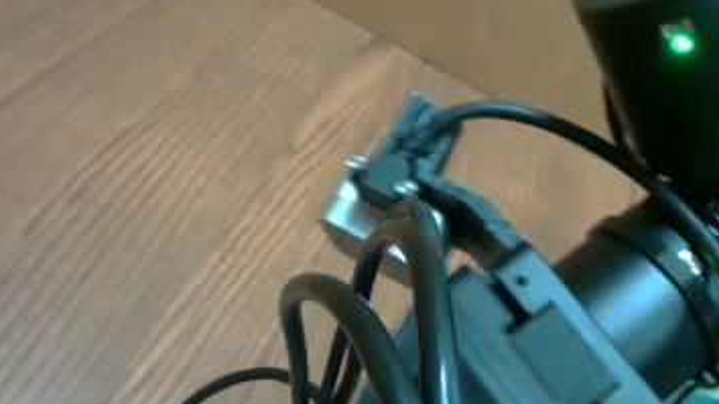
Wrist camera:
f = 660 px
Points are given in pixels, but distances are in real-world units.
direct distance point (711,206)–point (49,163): 0.493 meters
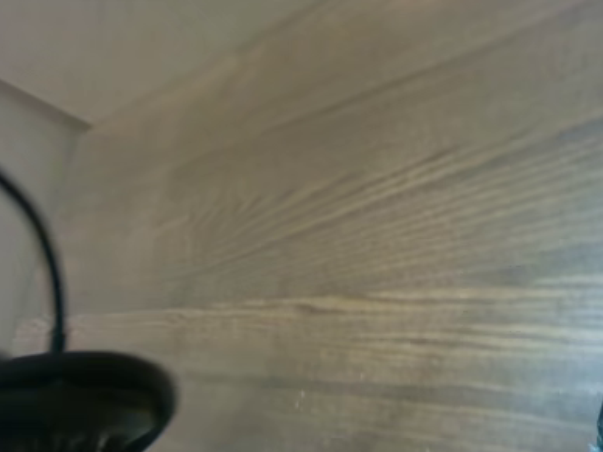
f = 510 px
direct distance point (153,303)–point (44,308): 0.330 meters
